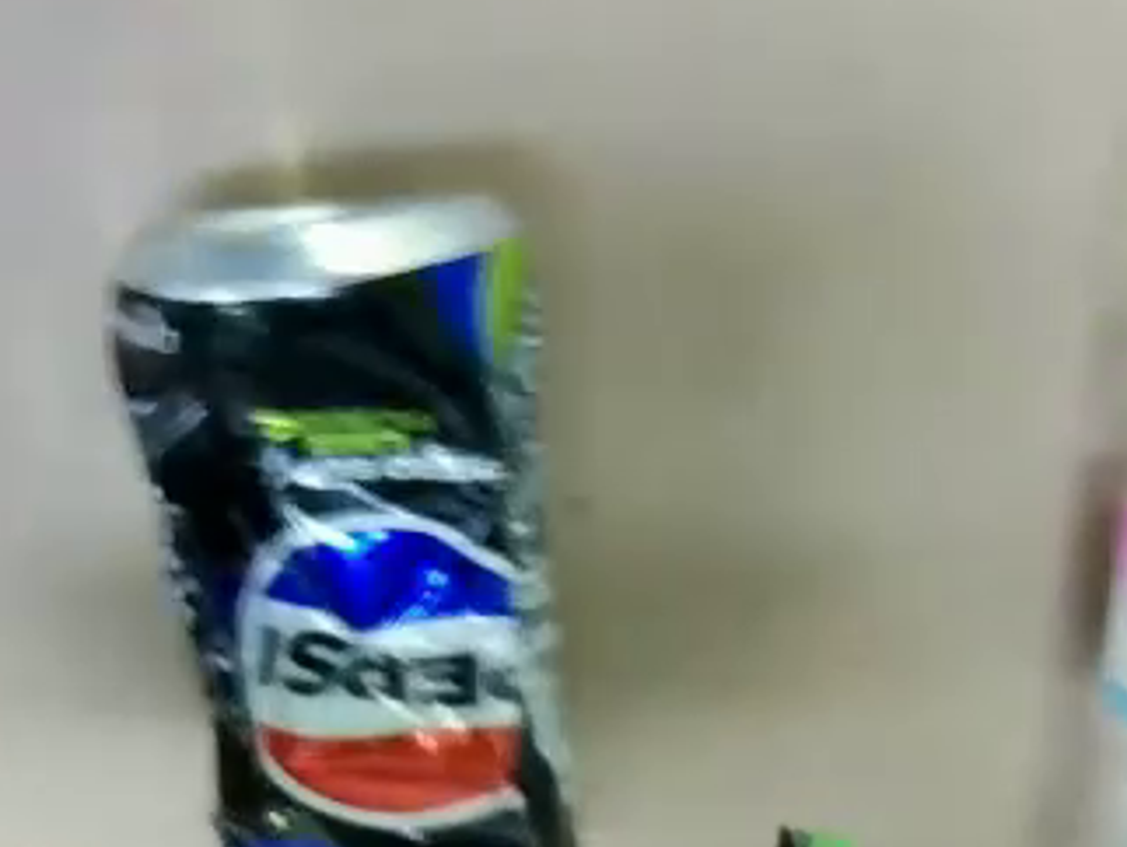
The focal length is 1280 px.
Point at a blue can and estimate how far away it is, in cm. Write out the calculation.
Position in the image: (365, 617)
Edge pixels: (190, 637), (543, 589)
Apparent size = √((543 − 190)² + (637 − 589)²) = 356 px
Physical size ≈ 4.6 cm
Distance from the camera = focal length × physical size / apparent size = 1280 × 4.6 / 356 = 16.5 cm
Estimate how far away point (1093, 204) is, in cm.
17.1
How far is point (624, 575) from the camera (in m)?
0.196
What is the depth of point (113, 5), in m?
0.171
